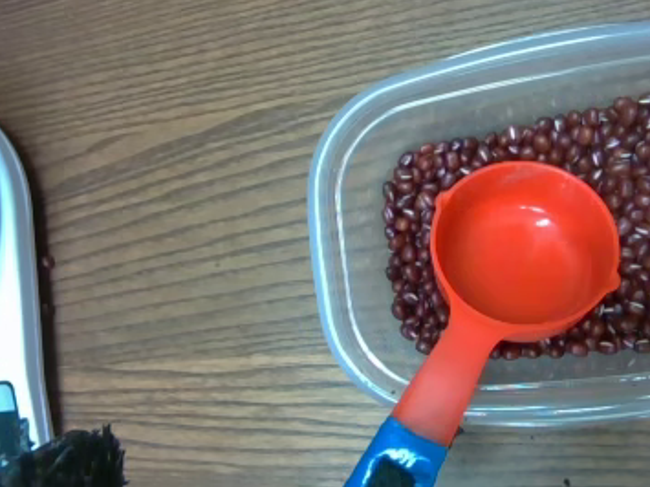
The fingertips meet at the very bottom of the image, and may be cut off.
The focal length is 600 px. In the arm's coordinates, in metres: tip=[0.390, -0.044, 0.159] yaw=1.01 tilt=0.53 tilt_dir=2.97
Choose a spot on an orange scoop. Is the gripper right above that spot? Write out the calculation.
Orange scoop: pixel (522, 224)
Going straight down, the gripper lands at: (477, 375)
Offset right in the image ≈ 0.013 m
Offset up in the image ≈ 0.051 m
Image right, in the arm's axes = (cos(yaw), sin(yaw)) = (cos(1.01), sin(1.01)) = (0.532, 0.847)
Image up, in the arm's axes = (-sin(yaw), cos(yaw)) = (-0.847, 0.532)
Move = offset right * image right + offset up * image up = 0.013 * (0.532, 0.847) + 0.051 * (-0.847, 0.532) = (-0.036, 0.038) m
New position = tip + move = (0.390, -0.044) + (-0.036, 0.038) = (0.354, -0.006) m
Distance to move = sqrt((-0.036)^2 + 0.038^2) = 0.052 m
Lined up (within 0.02 m)? 0.052 >= 0.02, so no
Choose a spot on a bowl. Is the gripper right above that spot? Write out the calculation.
Bowl: pixel (519, 81)
Going straight down, the gripper lands at: (477, 375)
Offset right in the image ≈ 0.013 m
Offset up in the image ≈ 0.096 m
Image right, in the arm's axes = (cos(yaw), sin(yaw)) = (cos(1.01), sin(1.01)) = (0.532, 0.847)
Image up, in the arm's axes = (-sin(yaw), cos(yaw)) = (-0.847, 0.532)
Move = offset right * image right + offset up * image up = 0.013 * (0.532, 0.847) + 0.096 * (-0.847, 0.532) = (-0.074, 0.062) m
New position = tip + move = (0.390, -0.044) + (-0.074, 0.062) = (0.316, 0.018) m
Distance to move = sqrt((-0.074)^2 + 0.062^2) = 0.097 m
Lined up (within 0.02 m)? 0.097 >= 0.02, so no
